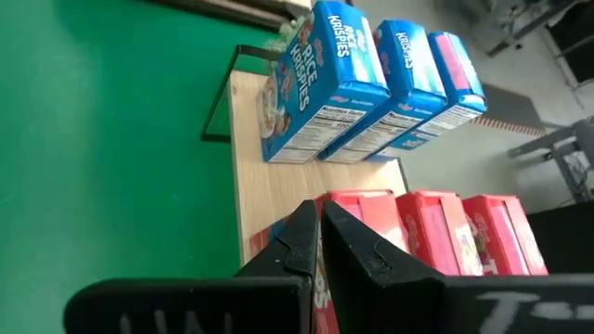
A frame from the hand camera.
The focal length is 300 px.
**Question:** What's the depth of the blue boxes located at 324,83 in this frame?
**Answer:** about 7.6 inches

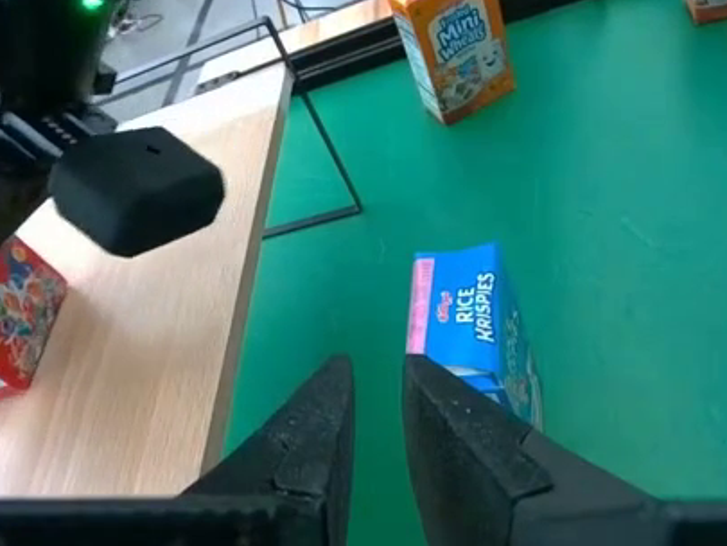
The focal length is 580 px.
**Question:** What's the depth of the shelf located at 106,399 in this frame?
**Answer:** about 9.9 inches

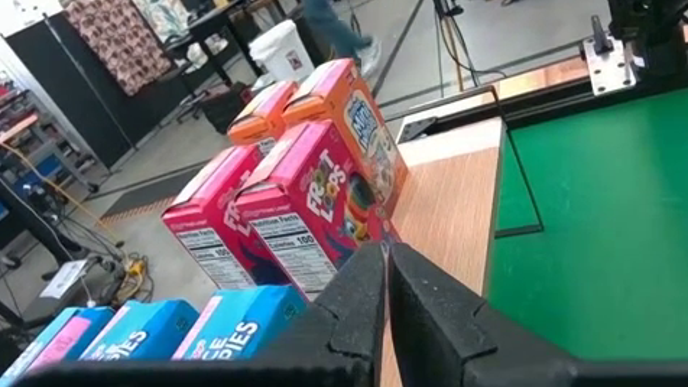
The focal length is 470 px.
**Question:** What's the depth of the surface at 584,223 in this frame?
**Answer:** about 19.4 inches

